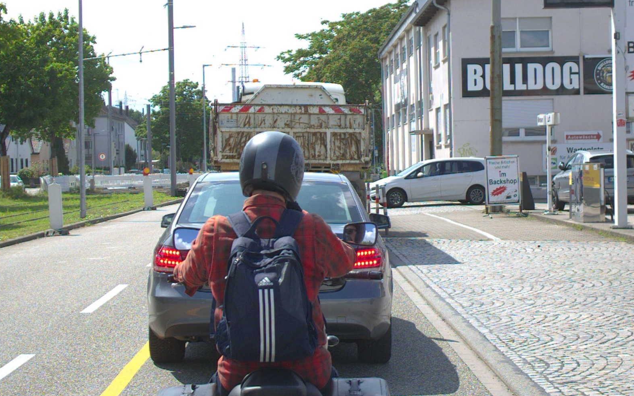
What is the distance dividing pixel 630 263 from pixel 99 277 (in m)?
7.22

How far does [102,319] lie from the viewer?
13.5m

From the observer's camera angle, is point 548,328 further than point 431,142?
No

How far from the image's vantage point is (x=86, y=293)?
1626 centimetres

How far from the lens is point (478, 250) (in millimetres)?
22835

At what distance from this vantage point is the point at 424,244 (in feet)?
81.1

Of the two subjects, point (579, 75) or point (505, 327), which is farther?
point (579, 75)

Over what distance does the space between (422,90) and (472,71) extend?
18.5m

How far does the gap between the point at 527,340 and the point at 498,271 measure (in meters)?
7.00

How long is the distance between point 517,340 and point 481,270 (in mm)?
7328

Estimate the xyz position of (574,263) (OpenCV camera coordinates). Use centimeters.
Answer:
(361, 91, 1930)

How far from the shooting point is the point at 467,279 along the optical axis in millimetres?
17644

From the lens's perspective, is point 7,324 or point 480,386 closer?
point 480,386

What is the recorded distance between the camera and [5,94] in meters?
73.3

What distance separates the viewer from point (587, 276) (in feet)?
56.7

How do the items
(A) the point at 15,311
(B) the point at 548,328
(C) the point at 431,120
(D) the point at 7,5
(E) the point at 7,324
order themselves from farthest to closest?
1. (C) the point at 431,120
2. (D) the point at 7,5
3. (A) the point at 15,311
4. (E) the point at 7,324
5. (B) the point at 548,328

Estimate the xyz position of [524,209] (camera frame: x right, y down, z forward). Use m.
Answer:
(5.44, 0.30, 35.98)

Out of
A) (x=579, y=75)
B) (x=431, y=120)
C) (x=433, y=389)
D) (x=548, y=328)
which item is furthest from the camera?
(x=431, y=120)

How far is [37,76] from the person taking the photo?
242ft

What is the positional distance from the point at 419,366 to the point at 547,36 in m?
40.4

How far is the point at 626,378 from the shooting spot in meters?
9.60

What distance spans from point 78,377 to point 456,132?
142ft

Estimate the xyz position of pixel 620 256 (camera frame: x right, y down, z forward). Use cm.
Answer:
(453, 86, 2050)
